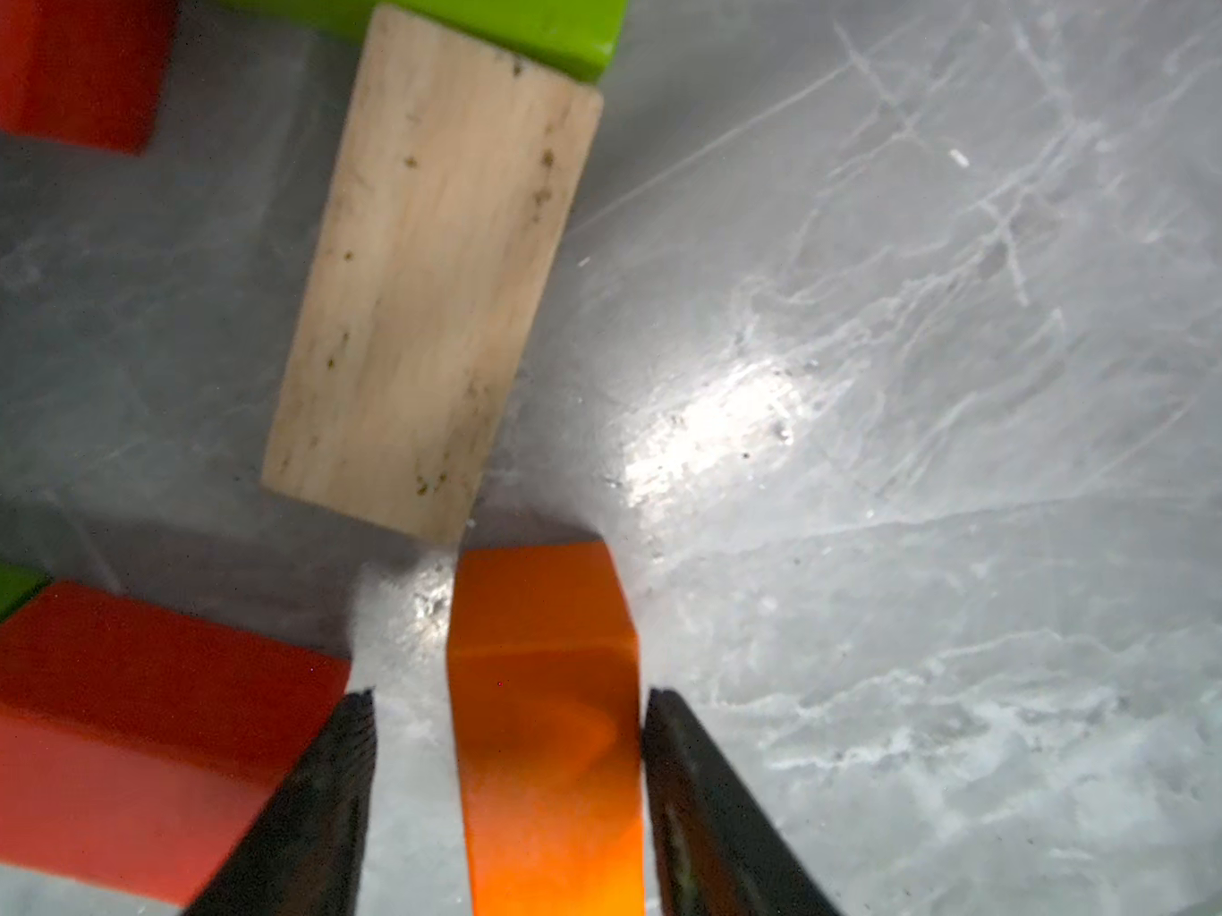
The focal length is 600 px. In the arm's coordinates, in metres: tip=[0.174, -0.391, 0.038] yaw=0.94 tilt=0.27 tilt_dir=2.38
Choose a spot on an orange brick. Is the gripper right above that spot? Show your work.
Orange brick: at (546, 726)
Going straight down, the gripper lands at: (530, 719)
Error right in the picture ≈ 0.002 m
Error up in the picture ≈ 0.004 m
Picture right, in the arm's axes = (cos(yaw), sin(yaw)) = (cos(0.94), sin(0.94)) = (0.590, 0.808)
Picture up, in the arm's axes = (-sin(yaw), cos(yaw)) = (-0.808, 0.590)
Move = error right × picture right + error up × picture up = 0.002 × (0.590, 0.808) + 0.004 × (-0.808, 0.590) = (-0.002, 0.004) m
Goal = tip + move = (0.174, -0.391) + (-0.002, 0.004) = (0.172, -0.387) m
Distance to move = √((-0.002)² + 0.004²) = 0.004 m
Lined up (within 0.02 m)? 0.004 < 0.02, so yes
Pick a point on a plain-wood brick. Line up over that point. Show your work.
Plain-wood brick: at (432, 278)
Going straight down, the gripper lands at: (530, 719)
Error right in the picture ≈ -0.013 m
Error up in the picture ≈ 0.065 m
Picture right, in the arm's axes = (cos(yaw), sin(yaw)) = (cos(0.94), sin(0.94)) = (0.590, 0.808)
Picture up, in the arm's axes = (-sin(yaw), cos(yaw)) = (-0.808, 0.590)
Move = error right × picture right + error up × picture up = -0.013 × (0.590, 0.808) + 0.065 × (-0.808, 0.590) = (-0.060, 0.028) m
Goal = tip + move = (0.174, -0.391) + (-0.060, 0.028) = (0.114, -0.363) m
Distance to move = √((-0.060)² + 0.028²) = 0.066 m
Lined up before the move (within 0.02 m)? 0.066 ≥ 0.02, so no
